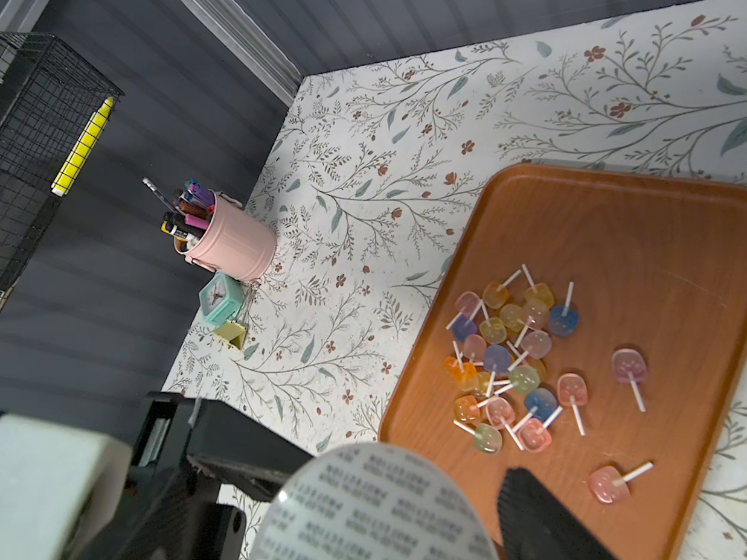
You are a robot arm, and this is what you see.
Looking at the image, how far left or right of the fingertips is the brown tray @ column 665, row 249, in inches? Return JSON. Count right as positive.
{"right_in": 9.4}

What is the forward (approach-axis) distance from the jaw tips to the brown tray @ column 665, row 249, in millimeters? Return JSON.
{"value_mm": 218}

